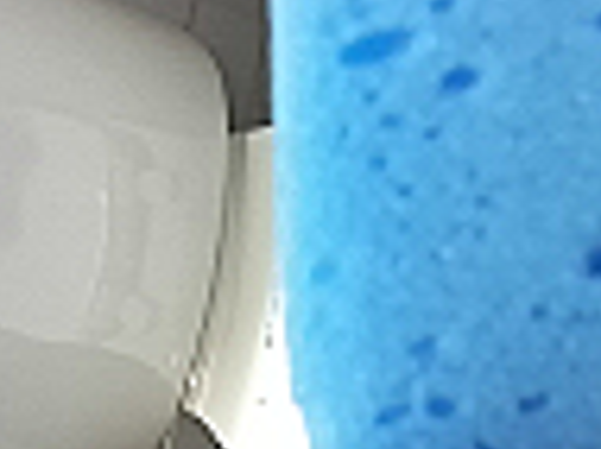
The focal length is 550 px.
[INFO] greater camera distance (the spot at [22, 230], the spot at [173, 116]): the spot at [173, 116]
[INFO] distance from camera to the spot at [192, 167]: 379 mm
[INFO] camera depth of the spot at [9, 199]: 310 mm
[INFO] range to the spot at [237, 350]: 383 mm
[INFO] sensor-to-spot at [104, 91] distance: 345 mm
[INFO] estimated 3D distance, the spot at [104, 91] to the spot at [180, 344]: 174 mm
